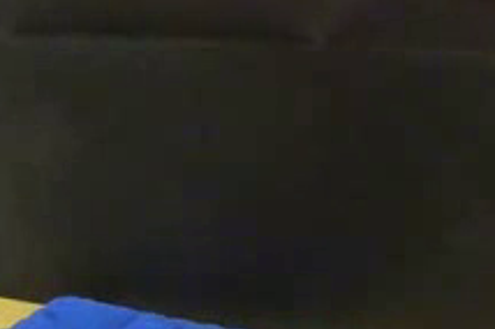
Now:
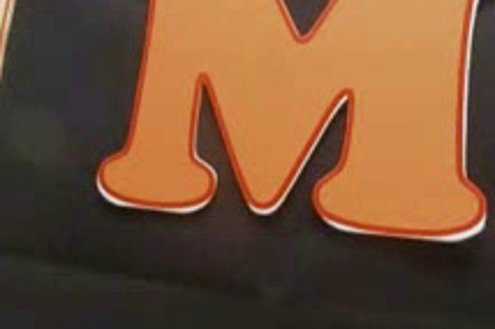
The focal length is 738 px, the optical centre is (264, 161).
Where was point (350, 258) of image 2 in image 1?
out of view
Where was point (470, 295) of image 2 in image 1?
out of view
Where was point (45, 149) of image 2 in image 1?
out of view
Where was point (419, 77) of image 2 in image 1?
out of view
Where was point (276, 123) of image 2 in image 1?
out of view
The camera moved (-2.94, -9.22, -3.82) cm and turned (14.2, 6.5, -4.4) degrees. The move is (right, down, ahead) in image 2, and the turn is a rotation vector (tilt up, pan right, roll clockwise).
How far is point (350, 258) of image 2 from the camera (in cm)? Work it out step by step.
In image 1: out of view, so can't triangulate
Estimated depth: about 61.9 cm
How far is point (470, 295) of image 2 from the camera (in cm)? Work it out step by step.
In image 1: out of view, so can't triangulate
Estimated depth: about 58.7 cm
